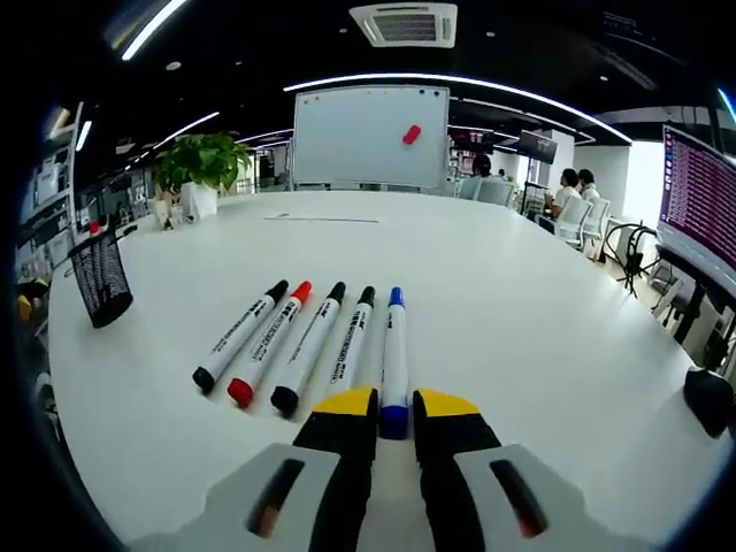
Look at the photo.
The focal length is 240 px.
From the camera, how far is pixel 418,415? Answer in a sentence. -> The distance from the camera to pixel 418,415 is 9.7 cm.
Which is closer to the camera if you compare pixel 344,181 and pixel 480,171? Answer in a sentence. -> The nearer to the camera, of pixel 344,181 and pixel 480,171, is pixel 344,181.
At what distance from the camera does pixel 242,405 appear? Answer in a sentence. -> The camera is separated from pixel 242,405 by 10.6 cm.
